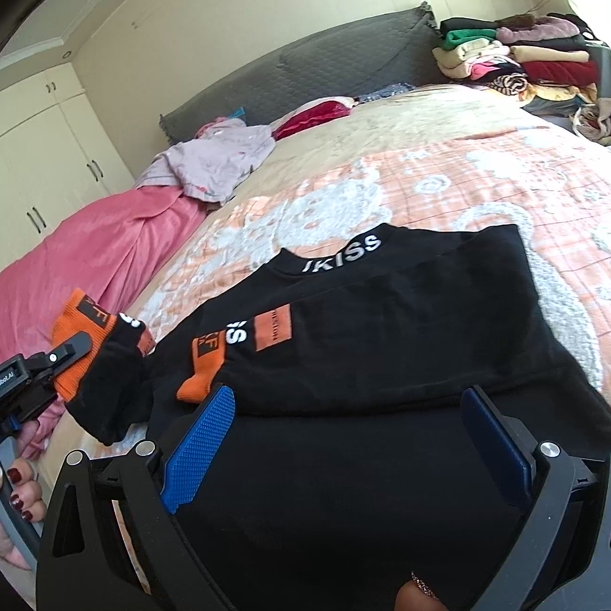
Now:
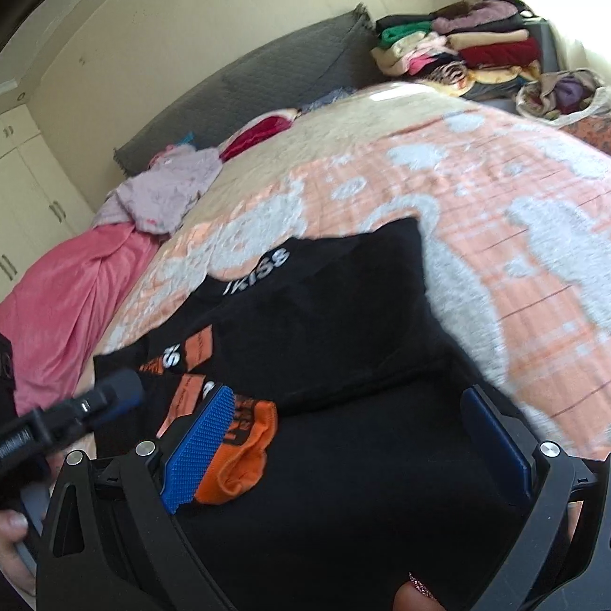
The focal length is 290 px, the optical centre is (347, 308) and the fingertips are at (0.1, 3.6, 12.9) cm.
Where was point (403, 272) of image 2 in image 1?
[517, 278]
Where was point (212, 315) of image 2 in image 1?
[289, 293]
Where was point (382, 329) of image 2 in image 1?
[501, 332]
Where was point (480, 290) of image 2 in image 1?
[580, 307]
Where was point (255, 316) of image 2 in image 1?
[347, 300]
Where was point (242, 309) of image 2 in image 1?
[329, 291]
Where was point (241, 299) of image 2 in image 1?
[326, 280]
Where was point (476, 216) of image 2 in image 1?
[566, 235]
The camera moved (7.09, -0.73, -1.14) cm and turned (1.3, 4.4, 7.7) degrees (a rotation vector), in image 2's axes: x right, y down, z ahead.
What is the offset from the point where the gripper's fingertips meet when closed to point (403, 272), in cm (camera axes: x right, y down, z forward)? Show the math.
Match in image 1: (517, 278)
Lens distortion: too large to triangulate
Estimated depth ≈ 22.4 cm
Right of the camera = (x - centre x) * depth / focal length = (403 - 347) * 22.4 / 290 = 4.3 cm
Down from the camera = (y - centre y) * depth / focal length = (272 - 308) * 22.4 / 290 = -2.8 cm
Offset = (right, down, depth) - fingertips = (4.3, -2.8, 22.4) - (0.1, 3.6, 12.9) = (4.2, -6.4, 9.5) cm
Between the fingers? no
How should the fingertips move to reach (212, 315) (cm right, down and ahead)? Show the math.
Match in image 1: (289, 293)
Lens distortion: too large to triangulate
Estimated depth ≈ 31.3 cm
Right of the camera ≈ -15.8 cm
Down from the camera ≈ 0.7 cm
Offset = (right, down, depth) - fingertips = (-15.8, 0.7, 31.3) - (0.1, 3.6, 12.9) = (-15.9, -2.9, 18.4) cm
Between the fingers? no
